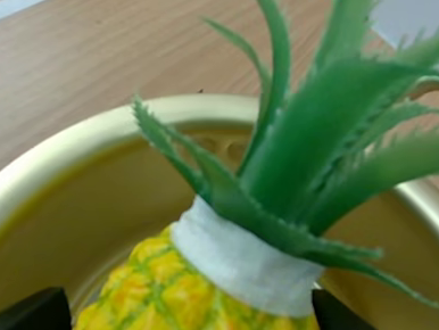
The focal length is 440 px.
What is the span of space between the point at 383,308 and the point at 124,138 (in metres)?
0.11

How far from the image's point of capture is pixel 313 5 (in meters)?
0.27

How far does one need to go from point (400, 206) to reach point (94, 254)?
0.11 m

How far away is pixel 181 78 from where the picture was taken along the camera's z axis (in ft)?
0.76

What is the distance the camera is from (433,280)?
13.3 centimetres

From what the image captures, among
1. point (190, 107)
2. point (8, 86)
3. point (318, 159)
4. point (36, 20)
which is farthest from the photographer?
point (36, 20)

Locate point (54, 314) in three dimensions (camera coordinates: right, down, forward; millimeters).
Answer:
(-40, 36, 105)

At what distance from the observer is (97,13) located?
0.25m

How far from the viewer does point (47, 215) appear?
128mm

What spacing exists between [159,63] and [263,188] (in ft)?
0.55

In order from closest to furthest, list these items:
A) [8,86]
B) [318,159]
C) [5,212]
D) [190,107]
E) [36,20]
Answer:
[318,159]
[5,212]
[190,107]
[8,86]
[36,20]

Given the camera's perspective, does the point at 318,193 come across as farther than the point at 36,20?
No

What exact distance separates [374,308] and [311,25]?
0.554 feet

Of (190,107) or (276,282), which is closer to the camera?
(276,282)

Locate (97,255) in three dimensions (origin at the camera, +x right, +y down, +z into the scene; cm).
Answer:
(-4.5, 3.4, 16.4)

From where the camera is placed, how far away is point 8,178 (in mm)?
120

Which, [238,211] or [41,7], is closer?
[238,211]

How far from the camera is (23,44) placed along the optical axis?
0.756ft

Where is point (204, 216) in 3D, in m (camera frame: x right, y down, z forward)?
(-0.003, 0.011, 0.089)

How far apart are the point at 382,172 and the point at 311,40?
19.3 centimetres

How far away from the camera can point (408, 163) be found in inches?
3.10

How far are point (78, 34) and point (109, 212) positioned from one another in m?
0.13

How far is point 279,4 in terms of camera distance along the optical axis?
10.53 inches
